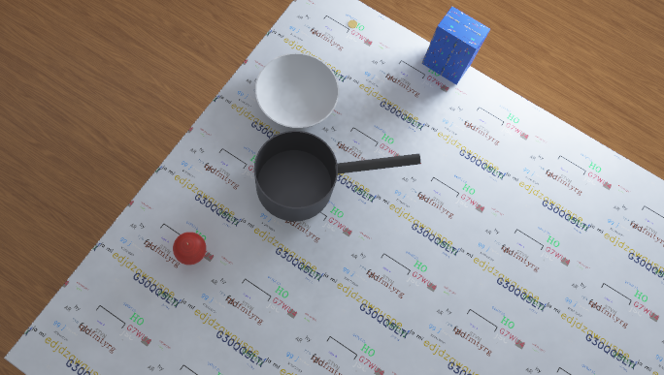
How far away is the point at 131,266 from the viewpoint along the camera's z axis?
1.37 m

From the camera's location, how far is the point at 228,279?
1.38 meters

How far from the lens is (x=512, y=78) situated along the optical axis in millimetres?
2301

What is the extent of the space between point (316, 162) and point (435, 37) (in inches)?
14.56

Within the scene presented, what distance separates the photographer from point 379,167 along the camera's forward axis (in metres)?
1.38

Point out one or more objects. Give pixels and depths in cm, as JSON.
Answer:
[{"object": "box", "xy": [454, 45], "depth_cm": 146.7}, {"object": "pot", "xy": [306, 173], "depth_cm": 147.3}, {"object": "bowl", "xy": [297, 90], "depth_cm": 153.9}]

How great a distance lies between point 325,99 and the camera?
1524 millimetres

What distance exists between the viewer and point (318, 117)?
1502mm

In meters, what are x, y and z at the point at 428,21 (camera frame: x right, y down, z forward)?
(0.327, -0.564, 2.348)

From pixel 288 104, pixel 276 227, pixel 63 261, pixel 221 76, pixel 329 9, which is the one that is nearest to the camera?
pixel 276 227

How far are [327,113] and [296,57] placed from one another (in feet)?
0.49

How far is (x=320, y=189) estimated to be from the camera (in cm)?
146.4

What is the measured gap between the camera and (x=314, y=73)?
153.8cm

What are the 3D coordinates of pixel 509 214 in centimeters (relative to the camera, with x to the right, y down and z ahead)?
(38.0, 5.9, 148.7)

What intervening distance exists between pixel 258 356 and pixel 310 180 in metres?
0.38

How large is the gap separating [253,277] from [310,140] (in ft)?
1.01

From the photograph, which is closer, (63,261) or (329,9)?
(329,9)

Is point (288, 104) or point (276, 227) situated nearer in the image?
point (276, 227)
